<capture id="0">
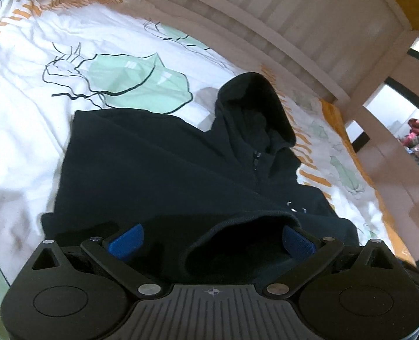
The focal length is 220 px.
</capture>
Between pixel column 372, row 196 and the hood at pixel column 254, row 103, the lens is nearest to the hood at pixel column 254, row 103.
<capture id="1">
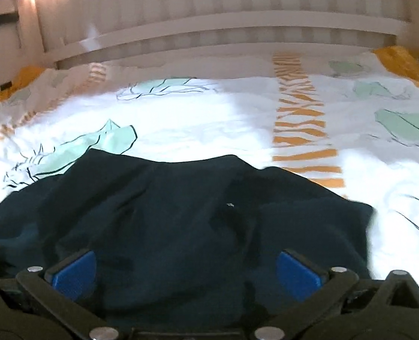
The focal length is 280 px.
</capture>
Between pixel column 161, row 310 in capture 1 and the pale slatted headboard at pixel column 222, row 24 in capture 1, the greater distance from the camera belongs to the pale slatted headboard at pixel column 222, row 24 in capture 1.
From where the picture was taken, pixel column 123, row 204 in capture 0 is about 17 centimeters away.
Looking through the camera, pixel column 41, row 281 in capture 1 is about 7 centimeters away.
